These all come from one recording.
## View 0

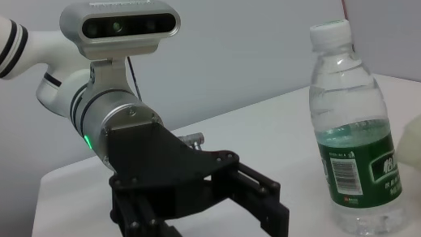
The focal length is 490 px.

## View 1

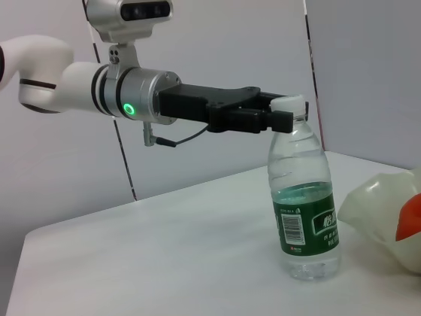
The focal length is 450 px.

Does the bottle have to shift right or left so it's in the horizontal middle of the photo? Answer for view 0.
left
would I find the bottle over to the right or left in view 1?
right
